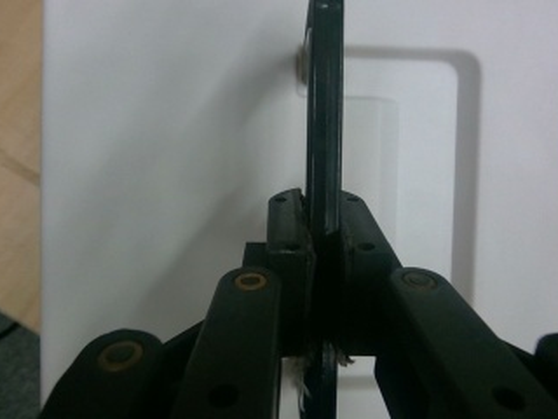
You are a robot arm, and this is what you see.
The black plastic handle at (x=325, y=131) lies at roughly 9 centimeters from the camera.
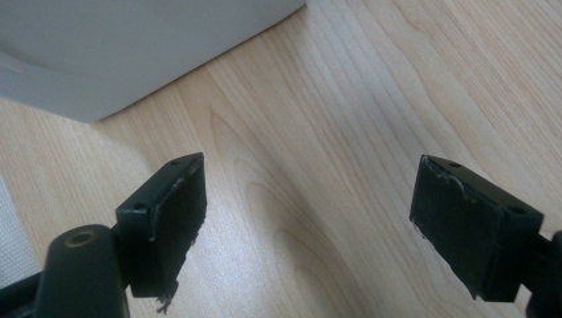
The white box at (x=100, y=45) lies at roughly 11 centimeters from the camera.
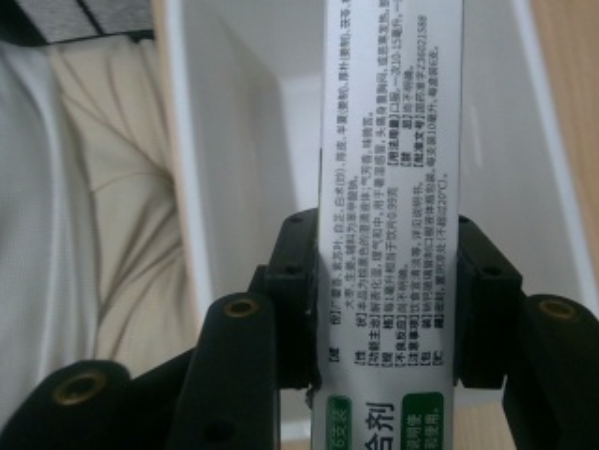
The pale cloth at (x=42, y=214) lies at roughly 33 centimeters from the camera.
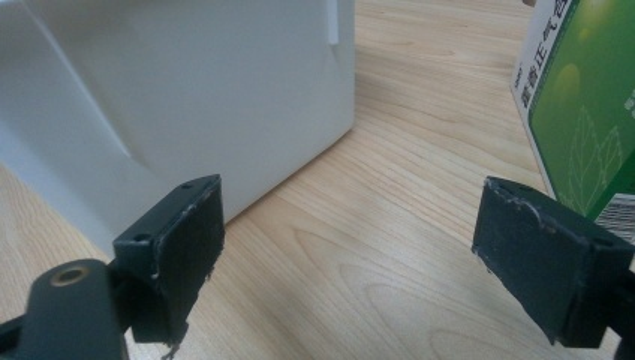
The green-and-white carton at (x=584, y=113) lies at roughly 14 centimeters from the camera.
